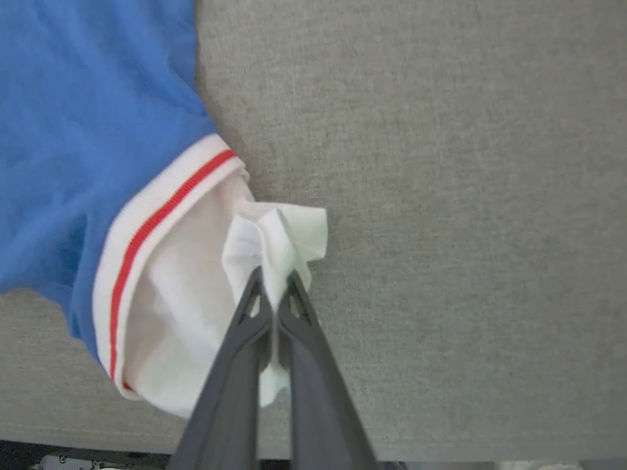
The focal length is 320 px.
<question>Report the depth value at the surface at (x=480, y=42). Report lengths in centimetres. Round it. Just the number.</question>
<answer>14</answer>
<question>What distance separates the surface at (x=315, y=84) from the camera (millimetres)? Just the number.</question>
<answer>143</answer>
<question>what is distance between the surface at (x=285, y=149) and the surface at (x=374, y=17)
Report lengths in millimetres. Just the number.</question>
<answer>72</answer>
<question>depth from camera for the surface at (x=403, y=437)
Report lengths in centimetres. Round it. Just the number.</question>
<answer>14</answer>
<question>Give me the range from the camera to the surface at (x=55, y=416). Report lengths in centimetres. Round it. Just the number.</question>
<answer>14</answer>
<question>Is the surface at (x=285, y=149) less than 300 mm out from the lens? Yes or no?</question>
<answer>Yes.</answer>
